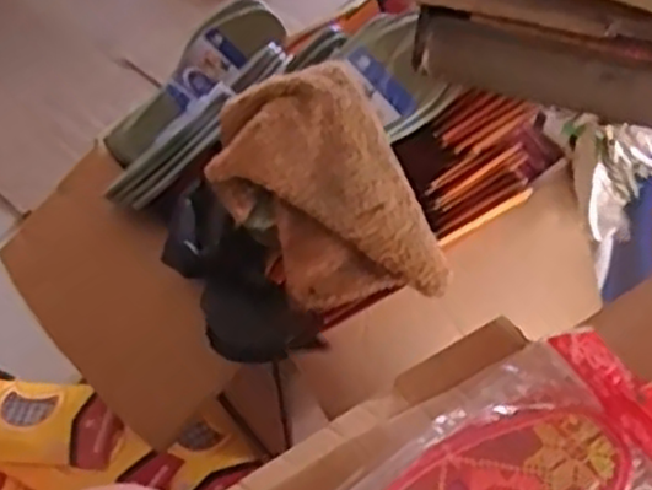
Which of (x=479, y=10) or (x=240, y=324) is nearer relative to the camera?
(x=479, y=10)

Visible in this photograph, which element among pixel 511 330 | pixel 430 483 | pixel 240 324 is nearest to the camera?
pixel 430 483

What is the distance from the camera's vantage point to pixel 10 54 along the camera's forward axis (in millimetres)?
1437

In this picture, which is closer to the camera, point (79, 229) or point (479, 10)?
point (479, 10)

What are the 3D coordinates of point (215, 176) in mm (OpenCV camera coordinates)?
(-86, -53, 711)

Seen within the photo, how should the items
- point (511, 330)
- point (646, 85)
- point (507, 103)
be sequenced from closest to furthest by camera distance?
point (646, 85)
point (511, 330)
point (507, 103)

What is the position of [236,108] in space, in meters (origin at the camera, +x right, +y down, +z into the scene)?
(-0.071, -0.107, 0.722)

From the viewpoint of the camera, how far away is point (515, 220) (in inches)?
35.34

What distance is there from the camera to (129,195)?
0.819 metres

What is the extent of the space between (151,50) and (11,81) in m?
0.217

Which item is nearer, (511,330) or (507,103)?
(511,330)

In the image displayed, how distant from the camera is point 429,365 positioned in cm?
50.7

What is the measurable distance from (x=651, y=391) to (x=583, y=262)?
460 millimetres

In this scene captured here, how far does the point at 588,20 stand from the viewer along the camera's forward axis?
30.5 cm

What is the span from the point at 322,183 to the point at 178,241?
0.150 metres

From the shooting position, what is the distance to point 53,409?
3.361 ft

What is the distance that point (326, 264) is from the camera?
0.714 metres

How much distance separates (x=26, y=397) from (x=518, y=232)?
58.6 centimetres

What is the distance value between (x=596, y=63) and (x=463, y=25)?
49mm

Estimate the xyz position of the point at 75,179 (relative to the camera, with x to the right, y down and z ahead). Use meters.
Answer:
(-0.249, -0.064, 0.909)

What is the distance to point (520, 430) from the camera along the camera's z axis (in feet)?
1.463

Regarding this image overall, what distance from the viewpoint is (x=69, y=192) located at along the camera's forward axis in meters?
0.912

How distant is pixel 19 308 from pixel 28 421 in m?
0.223
